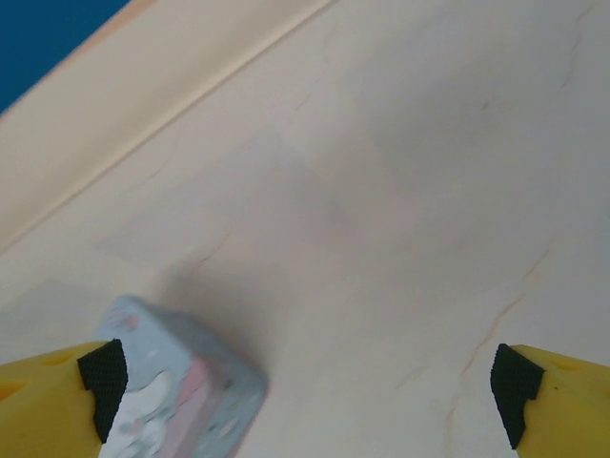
Between the surface at column 157, row 418 and the surface at column 65, row 181, the one more in the foreground is the surface at column 157, row 418.
In this image, the depth of the surface at column 433, row 129 is roughly 32 cm.
The surface at column 64, row 114 lies at roughly 48 cm from the camera.
